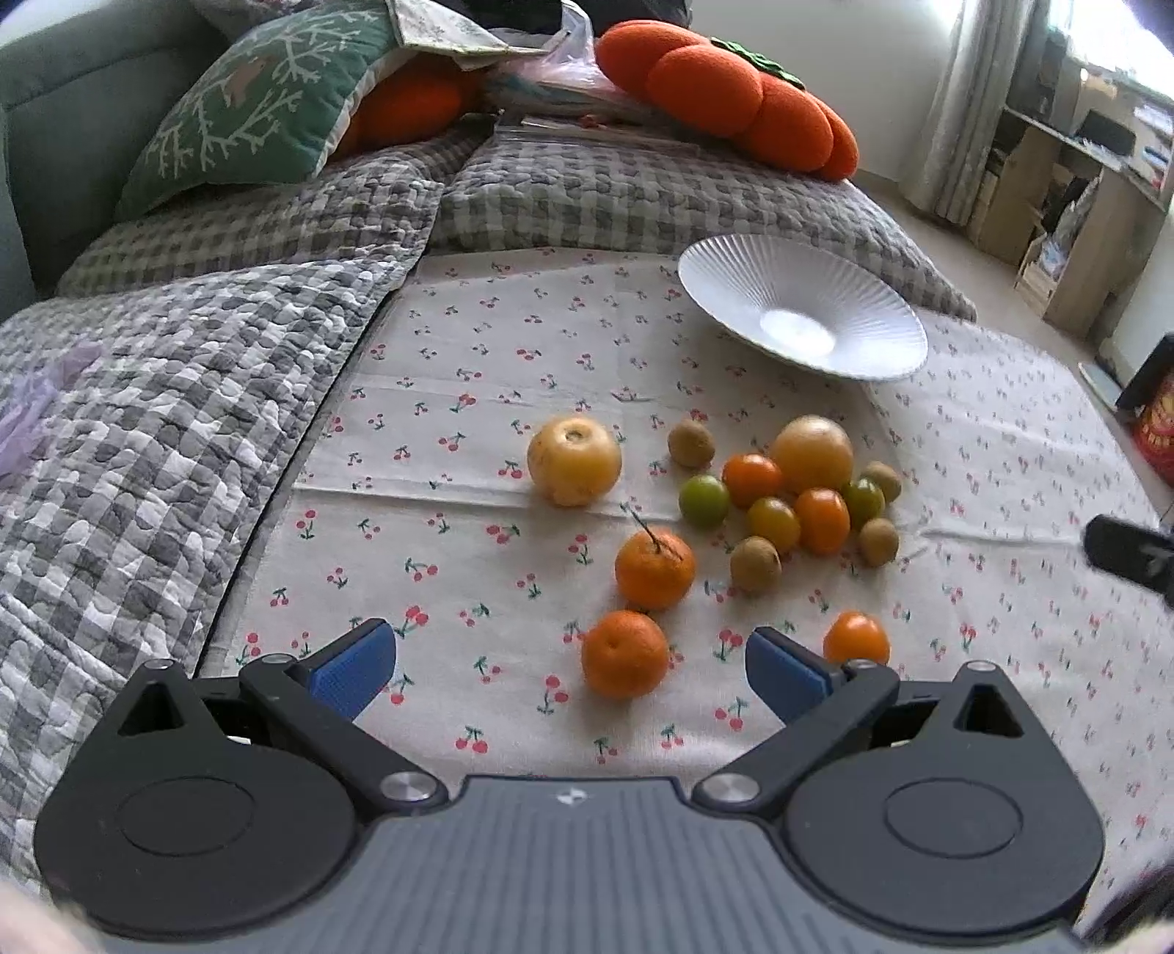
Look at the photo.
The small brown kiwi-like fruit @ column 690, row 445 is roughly 3.0 centimeters across.
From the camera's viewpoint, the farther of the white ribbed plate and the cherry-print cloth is the white ribbed plate.
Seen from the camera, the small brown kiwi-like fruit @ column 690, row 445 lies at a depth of 31.3 centimeters.
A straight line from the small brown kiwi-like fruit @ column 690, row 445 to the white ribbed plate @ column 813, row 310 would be 23.3 centimeters long.
